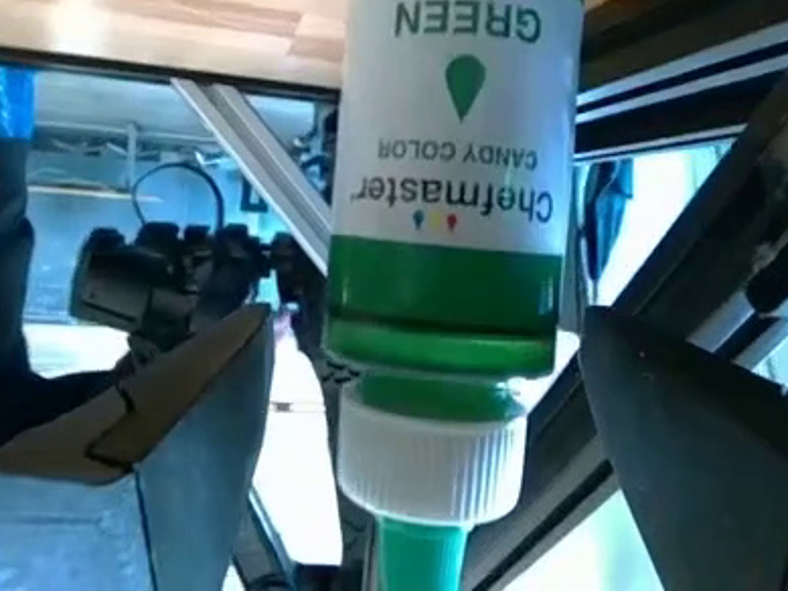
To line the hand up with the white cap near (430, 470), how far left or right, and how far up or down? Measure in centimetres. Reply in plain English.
Needs 0.3 centimetres left and 0.5 centimetres down to point at the white cap near (430, 470).
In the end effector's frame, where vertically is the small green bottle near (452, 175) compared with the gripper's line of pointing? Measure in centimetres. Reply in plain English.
It's 3.2 centimetres up.
